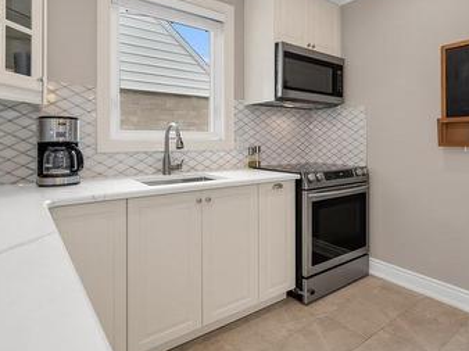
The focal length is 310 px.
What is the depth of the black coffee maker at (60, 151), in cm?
167.4
